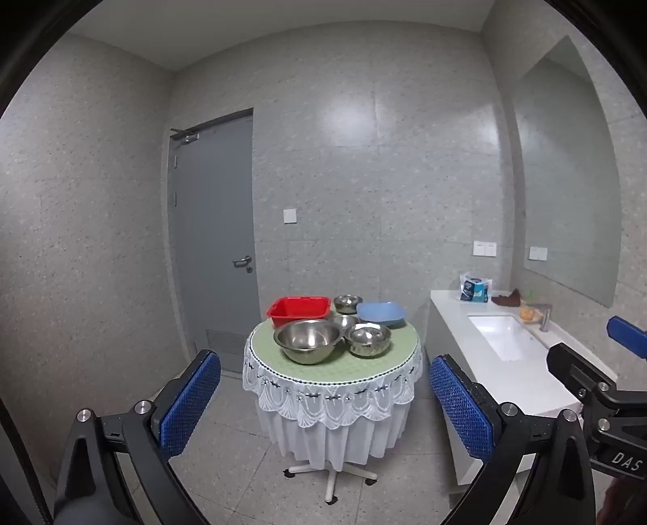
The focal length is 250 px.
Input: How far away from the viewer does the spot at [131, 207] sit?
A) 6.83 meters
B) 1.57 meters
C) 3.28 meters
D) 14.21 meters
Output: B)
Input: the spot at [153, 309] or the spot at [479, 245] nearer to camera
A) the spot at [153, 309]
B) the spot at [479, 245]
Output: B)
Input: How far back from the lens is the spot at [116, 336]?
A) 2.68 meters
B) 4.79 meters
C) 1.50 meters
D) 8.58 meters
Output: C)
Input: In the actual world, the spot at [461, 192] is how far from the spot at [479, 245]?
A) 0.36 meters
B) 1.62 meters
C) 0.76 meters
D) 3.47 meters
Output: A)
Input: From this vantage point, how far off is the spot at [240, 447]?
A) 4.85 meters
B) 2.46 meters
C) 1.25 meters
Output: C)
Input: Camera-to-spot at [461, 192] range?
A) 0.71 meters
B) 1.31 meters
Output: B)
Input: distance the spot at [153, 309] and the spot at [473, 248]
A) 4.51 meters
B) 2.62 meters
Output: B)
Input: Please determine how far apart the spot at [131, 207] and the spot at [116, 336] are.
A) 1.07 meters
B) 0.51 meters
C) 0.25 meters
Output: A)
